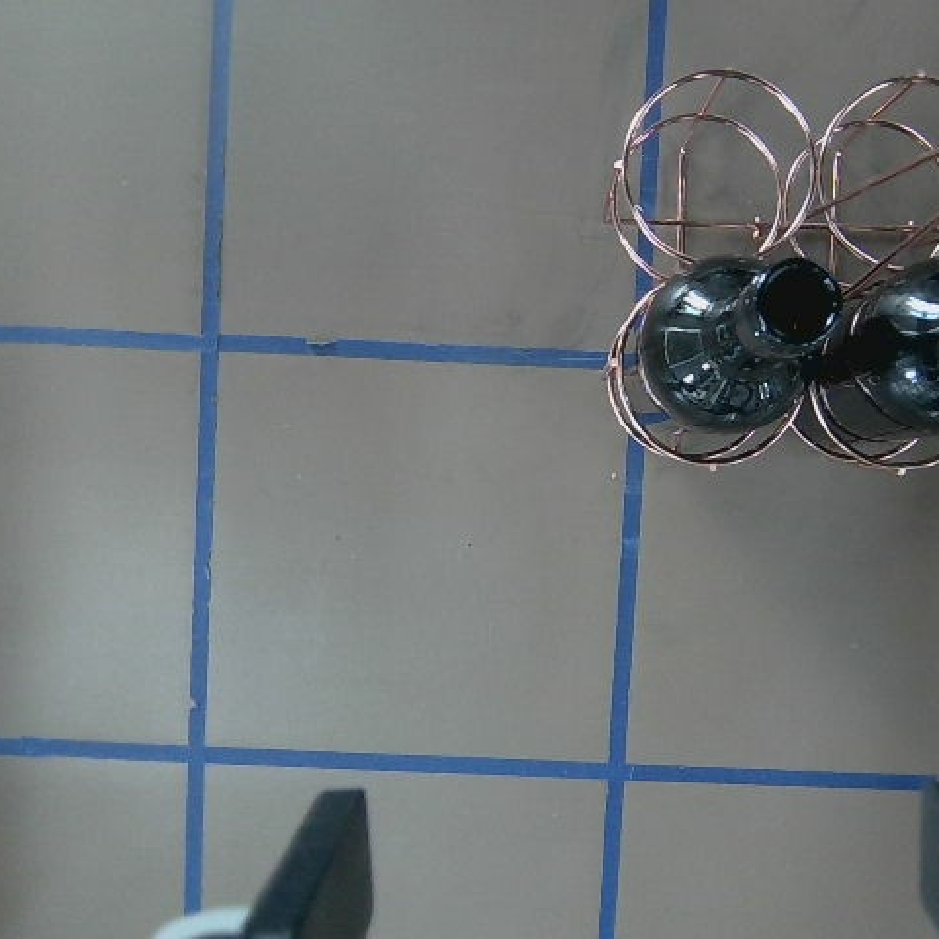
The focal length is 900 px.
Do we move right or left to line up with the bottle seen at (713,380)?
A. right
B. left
A.
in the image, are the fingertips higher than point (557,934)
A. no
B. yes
B.
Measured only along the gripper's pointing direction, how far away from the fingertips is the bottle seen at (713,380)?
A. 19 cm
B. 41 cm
A.
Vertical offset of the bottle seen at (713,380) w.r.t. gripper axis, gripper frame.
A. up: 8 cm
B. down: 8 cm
A.
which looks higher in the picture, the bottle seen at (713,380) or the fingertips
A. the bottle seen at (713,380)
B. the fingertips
A.
